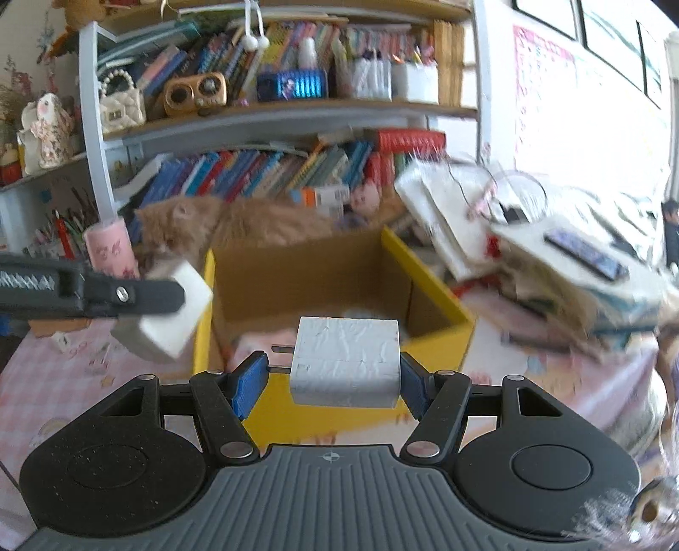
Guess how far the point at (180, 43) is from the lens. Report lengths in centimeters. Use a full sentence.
From where the picture was taken, the point at (180, 43) is about 49 cm away.
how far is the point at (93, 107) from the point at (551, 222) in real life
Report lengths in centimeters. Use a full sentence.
The point at (551, 222) and the point at (93, 107) are 93 cm apart.
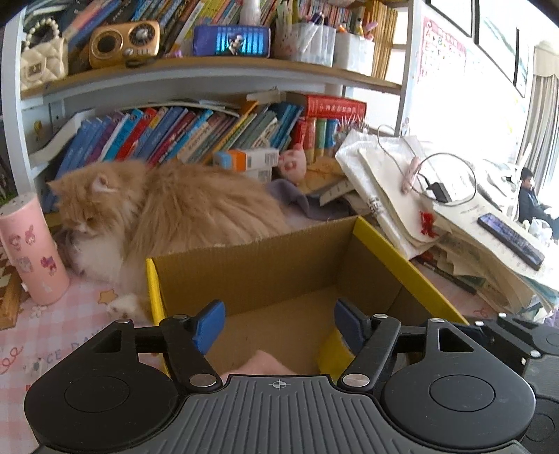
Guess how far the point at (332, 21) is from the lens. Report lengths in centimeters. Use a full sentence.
From where the picture was taken, the point at (332, 21) is about 40 cm away.
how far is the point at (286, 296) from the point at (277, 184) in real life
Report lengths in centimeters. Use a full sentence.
The point at (277, 184) and the point at (286, 296) are 31 cm apart.
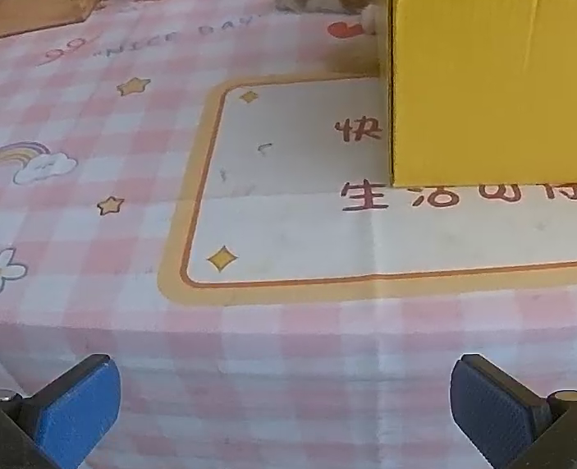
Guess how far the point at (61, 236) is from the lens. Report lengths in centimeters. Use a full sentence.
From where the picture was taken, the point at (61, 236) is about 32 cm away.
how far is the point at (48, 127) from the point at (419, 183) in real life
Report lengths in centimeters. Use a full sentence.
The point at (419, 183) and the point at (48, 127) are 26 cm apart.
